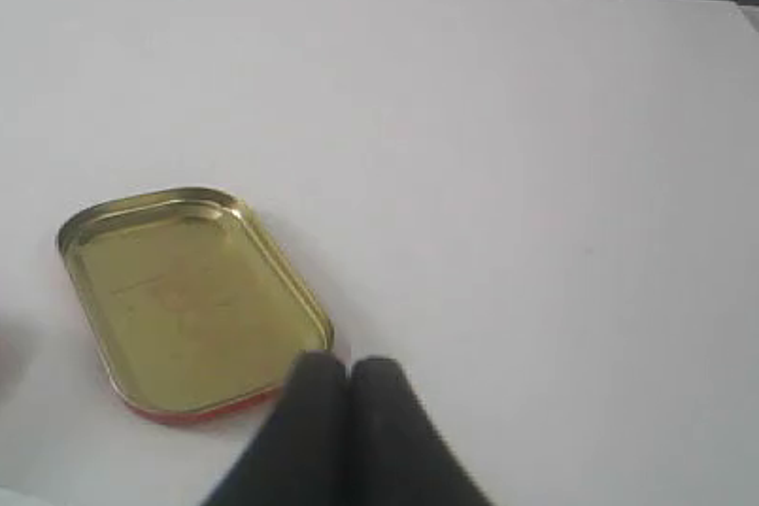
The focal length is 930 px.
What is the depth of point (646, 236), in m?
0.46
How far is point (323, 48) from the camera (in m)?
0.62
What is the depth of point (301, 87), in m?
0.57
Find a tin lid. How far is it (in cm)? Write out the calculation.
Position in the image: (202, 316)
Endpoints: (95, 335), (286, 260)
Size in pixels = √((286 − 95)² + (335 − 260)²) = 205 px
True size ≈ 8.9 cm
Distance = focal length × true size ÷ size in pixels = 930 × 8.9 ÷ 205 = 40.4 cm
